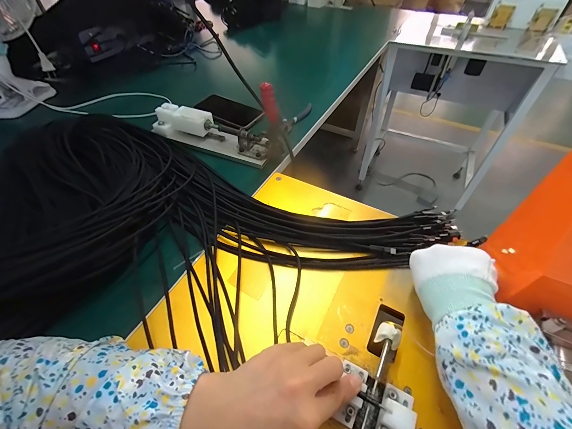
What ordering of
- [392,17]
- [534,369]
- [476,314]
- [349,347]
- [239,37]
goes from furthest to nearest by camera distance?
[392,17], [239,37], [349,347], [476,314], [534,369]

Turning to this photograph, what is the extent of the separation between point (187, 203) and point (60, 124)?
0.298 meters

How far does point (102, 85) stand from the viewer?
0.770m

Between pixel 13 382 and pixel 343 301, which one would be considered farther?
pixel 343 301

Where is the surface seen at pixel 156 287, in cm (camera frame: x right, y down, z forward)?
(-16.3, 9.1, 33.7)

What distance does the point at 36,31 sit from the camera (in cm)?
64.8

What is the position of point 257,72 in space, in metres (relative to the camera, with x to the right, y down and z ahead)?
(-0.134, -0.672, 1.274)

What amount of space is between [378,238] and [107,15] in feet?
3.458

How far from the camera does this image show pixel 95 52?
801 mm

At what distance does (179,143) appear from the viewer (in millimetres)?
521

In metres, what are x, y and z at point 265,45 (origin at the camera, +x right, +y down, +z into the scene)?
(-0.093, -0.770, 1.219)

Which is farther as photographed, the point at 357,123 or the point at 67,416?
the point at 357,123

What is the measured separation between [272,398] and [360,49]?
1674 mm

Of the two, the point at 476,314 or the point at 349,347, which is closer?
the point at 476,314

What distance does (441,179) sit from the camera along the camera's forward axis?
62.80 inches

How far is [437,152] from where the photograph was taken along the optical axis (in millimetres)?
1576

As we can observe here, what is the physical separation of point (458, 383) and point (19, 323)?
42.6cm

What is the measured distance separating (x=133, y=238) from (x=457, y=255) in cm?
38.3

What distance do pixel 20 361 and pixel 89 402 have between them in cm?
7.4

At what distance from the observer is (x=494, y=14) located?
3.268ft

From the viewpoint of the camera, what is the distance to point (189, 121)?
1.688 ft

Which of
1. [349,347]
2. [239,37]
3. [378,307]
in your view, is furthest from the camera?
[239,37]

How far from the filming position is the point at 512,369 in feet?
0.631
